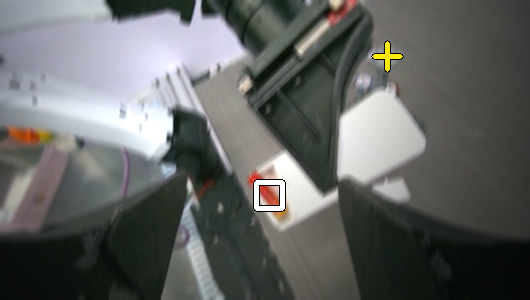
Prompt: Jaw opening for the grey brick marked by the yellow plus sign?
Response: The grey brick marked by the yellow plus sign has a width of 1.4 inches.

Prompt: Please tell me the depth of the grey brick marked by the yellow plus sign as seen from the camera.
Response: The distance from the camera to the grey brick marked by the yellow plus sign is 14.2 inches.

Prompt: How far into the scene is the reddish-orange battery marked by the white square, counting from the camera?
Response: Measured from the camera, the reddish-orange battery marked by the white square is 8.7 inches away.

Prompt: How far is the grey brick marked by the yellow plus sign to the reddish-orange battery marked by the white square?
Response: A straight line from the grey brick marked by the yellow plus sign to the reddish-orange battery marked by the white square would be 10.6 inches long.

